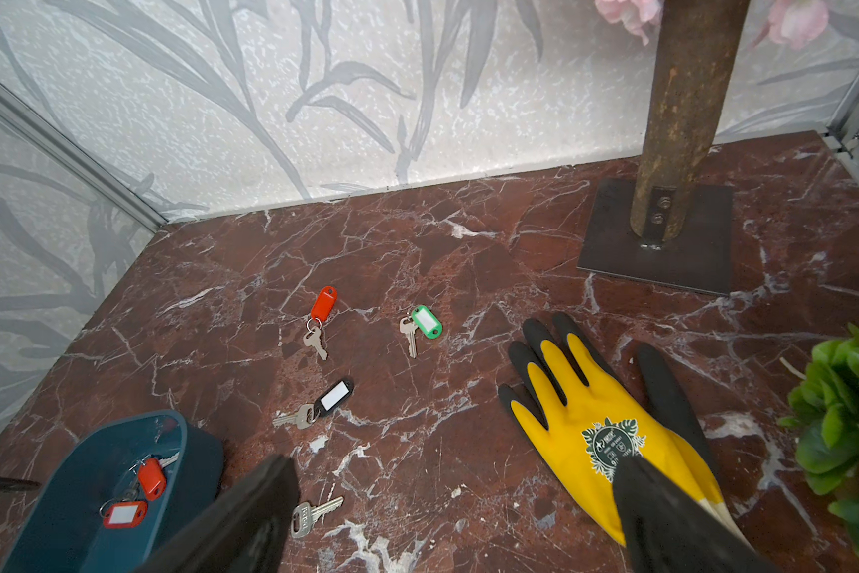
<question>Thinking about the green-tagged key at pixel x=422, y=316, would the yellow glove need to go farther away from the camera or closer to the camera to end up in the same spot?</question>
<answer>farther</answer>
<question>In this photo, with respect to the red-tagged key at pixel x=323, y=306, does the yellow glove appear left or right?</question>
<answer>right</answer>
<question>Is 30 in forward too far, in the sense that the gripper's fingertips would go past the red-tagged key at pixel x=323, y=306? Answer yes or no.</question>
<answer>yes</answer>
<question>Seen from the wrist camera, is moving the yellow glove toward the green-tagged key at pixel x=422, y=316 a move to the right or to the left?</question>
<answer>left</answer>
<question>In the picture, do the jaws of the gripper sit to the left or to the right of the silver key at pixel x=306, y=514?</question>
<answer>right</answer>
<question>Image-space vertical direction needed to move the red-tagged key at pixel x=323, y=306 onto the yellow glove: up or down?</question>
<answer>down</answer>
<question>To steer the gripper away from the silver key at pixel x=306, y=514, which vertical direction in the image is correct?</question>
<answer>up</answer>
